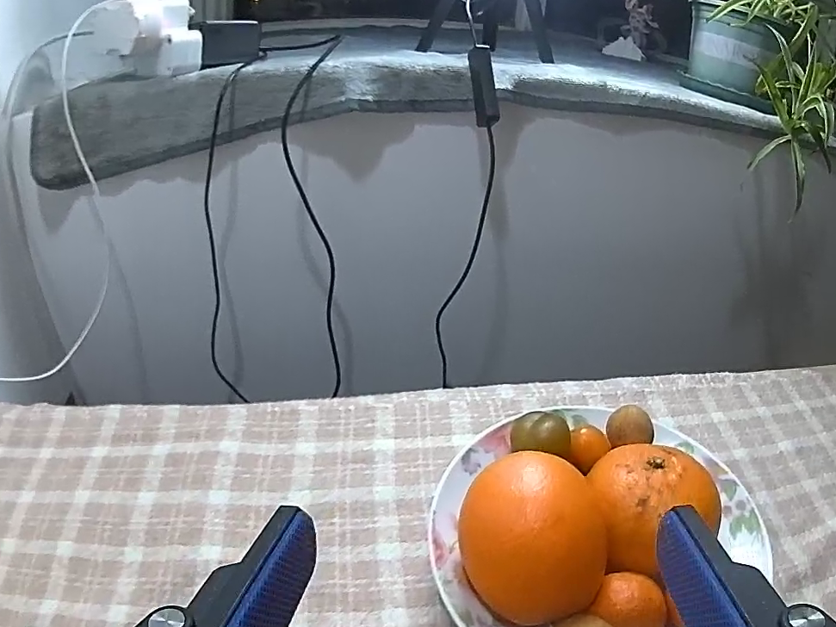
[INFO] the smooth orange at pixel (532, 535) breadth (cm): 6.0
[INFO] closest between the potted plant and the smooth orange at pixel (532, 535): smooth orange
